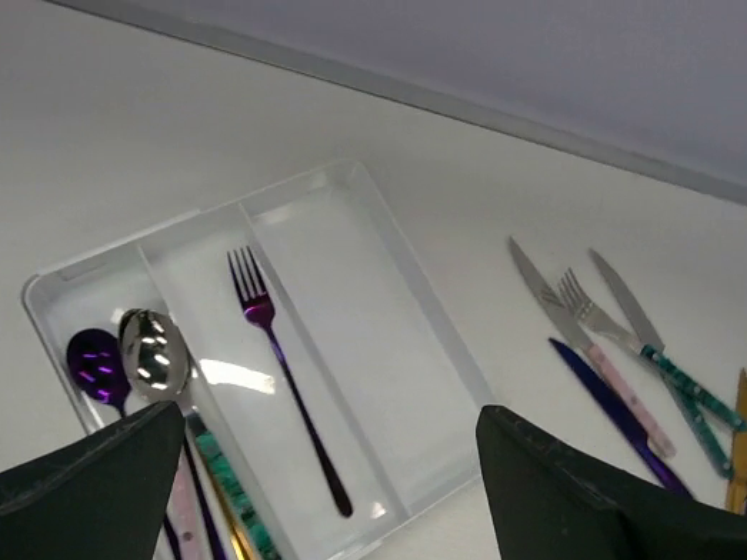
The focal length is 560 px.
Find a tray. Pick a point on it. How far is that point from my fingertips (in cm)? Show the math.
Where the fingertips would meet: at (329, 415), depth ~ 14.9 cm
Tray: at (392, 385), depth ~ 43.8 cm
Forward = object depth - fingertip depth = 43.8 - 14.9 = 28.9 cm
Right of the fingertips ~ 3.8 cm
Down from the fingertips ~ 0.9 cm
Total distance = sqrt(forward**2 + right**2 + down**2) = sqrt(28.9**2 + 3.8**2 + 0.9**2) = 29.2 cm
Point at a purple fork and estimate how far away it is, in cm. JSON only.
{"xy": [256, 300], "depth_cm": 42.7}
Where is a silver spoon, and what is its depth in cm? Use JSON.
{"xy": [153, 350], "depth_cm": 37.5}
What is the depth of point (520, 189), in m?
0.51
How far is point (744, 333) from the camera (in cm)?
52.3
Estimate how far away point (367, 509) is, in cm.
41.0
